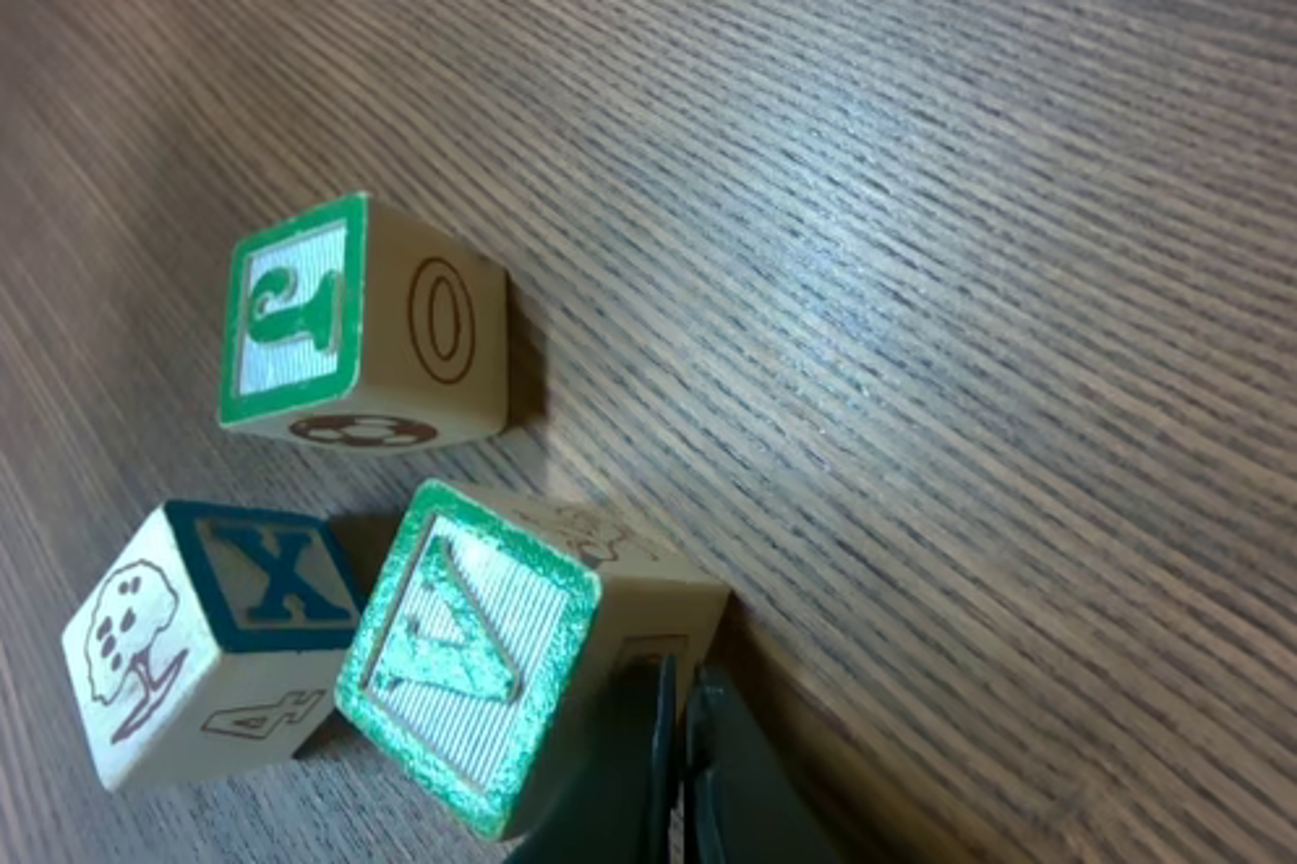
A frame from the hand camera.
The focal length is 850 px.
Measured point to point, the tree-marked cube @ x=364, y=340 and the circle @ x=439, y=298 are 0.6 inches apart.
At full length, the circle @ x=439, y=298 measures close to 0.7 inches.
